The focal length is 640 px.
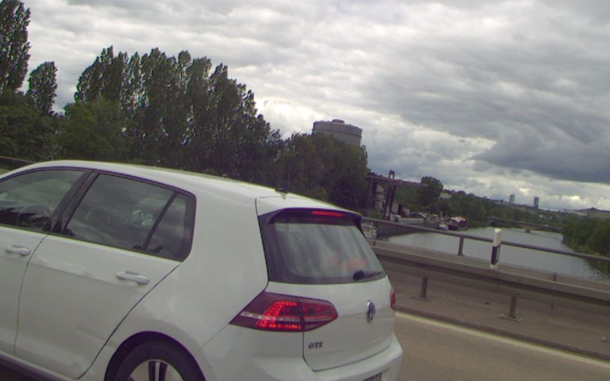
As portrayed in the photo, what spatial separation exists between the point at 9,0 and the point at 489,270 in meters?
64.8

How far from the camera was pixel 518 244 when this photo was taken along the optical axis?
1023 cm

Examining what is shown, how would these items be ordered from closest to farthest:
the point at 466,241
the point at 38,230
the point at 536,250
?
the point at 38,230
the point at 536,250
the point at 466,241

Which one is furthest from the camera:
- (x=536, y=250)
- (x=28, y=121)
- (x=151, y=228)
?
(x=28, y=121)

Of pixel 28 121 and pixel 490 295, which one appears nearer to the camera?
pixel 490 295

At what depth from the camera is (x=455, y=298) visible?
1041 centimetres

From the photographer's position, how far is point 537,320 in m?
9.46

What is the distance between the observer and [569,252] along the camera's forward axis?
32.3 feet

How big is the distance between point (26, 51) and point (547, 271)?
6617cm

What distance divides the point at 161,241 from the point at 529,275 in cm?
768

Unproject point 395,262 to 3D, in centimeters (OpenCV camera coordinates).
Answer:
(55, 41, 388)

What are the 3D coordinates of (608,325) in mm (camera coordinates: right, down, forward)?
(4439, 1901, 9591)

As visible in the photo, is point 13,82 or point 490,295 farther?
point 13,82

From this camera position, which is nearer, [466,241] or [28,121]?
[466,241]

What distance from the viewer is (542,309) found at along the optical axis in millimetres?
10057

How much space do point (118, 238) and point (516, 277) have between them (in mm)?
6571

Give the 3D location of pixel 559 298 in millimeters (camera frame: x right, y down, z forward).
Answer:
(3388, 1388, 8707)

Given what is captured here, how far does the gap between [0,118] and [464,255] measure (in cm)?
5344

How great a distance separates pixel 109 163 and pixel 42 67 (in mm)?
14675

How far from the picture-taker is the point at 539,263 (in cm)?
980

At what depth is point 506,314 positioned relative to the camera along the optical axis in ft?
31.3

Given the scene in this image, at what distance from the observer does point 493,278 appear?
30.2 ft

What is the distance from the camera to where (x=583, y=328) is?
30.6 ft
